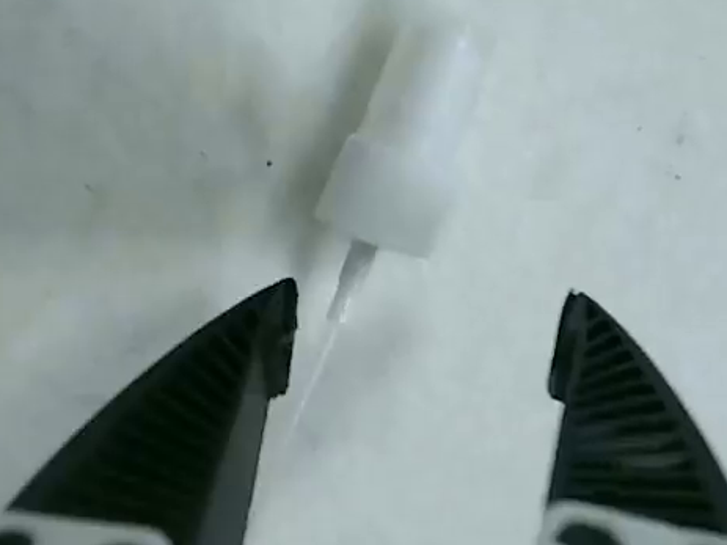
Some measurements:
[request] The surface at (244, 110) is how far from the camera? (Unit: centimetres) Reply in plain English.
[reply] I'd estimate 14.5 centimeters.
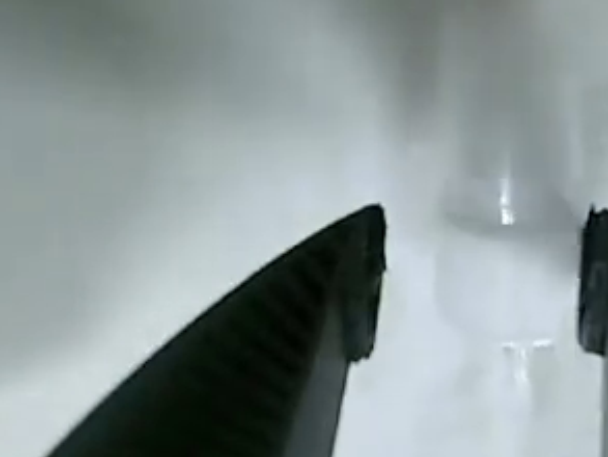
[request] The surface at (413, 169) is how far from the camera? (Unit: centimetres) Reply in plain English.
[reply] I'd estimate 15.2 centimeters.
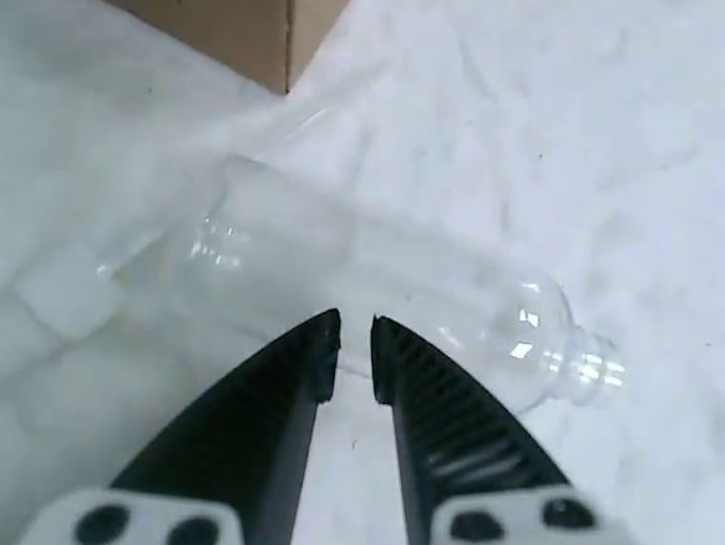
[request] The surface at (25, 415) is how far from the camera? (Unit: centimetres) Reply in plain English.
[reply] I'd estimate 14.9 centimeters.
